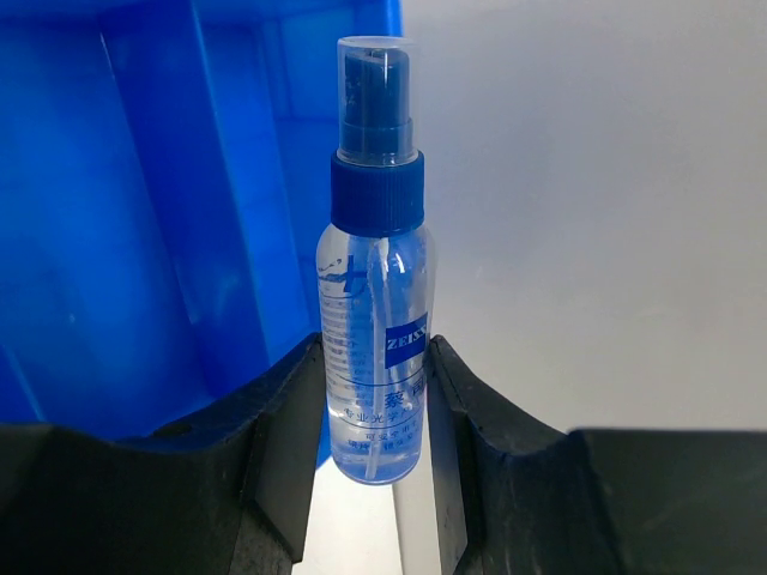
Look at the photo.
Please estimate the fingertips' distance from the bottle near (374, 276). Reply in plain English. From the fingertips, the distance to the bottle near (374, 276) comes to 0.042 metres.
